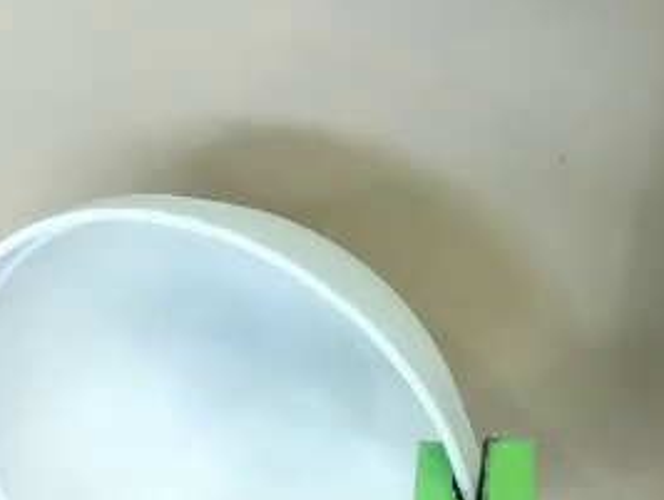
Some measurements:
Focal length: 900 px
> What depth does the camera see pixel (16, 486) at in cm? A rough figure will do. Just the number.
19
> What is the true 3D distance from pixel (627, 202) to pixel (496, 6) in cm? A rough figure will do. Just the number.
4
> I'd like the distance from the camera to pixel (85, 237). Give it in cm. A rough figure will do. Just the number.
17
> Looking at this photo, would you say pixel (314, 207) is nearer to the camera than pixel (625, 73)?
no
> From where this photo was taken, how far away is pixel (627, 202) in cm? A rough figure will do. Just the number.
16
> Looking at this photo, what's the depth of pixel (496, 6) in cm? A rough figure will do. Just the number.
15
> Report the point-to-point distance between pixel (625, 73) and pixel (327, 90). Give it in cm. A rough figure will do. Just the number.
6
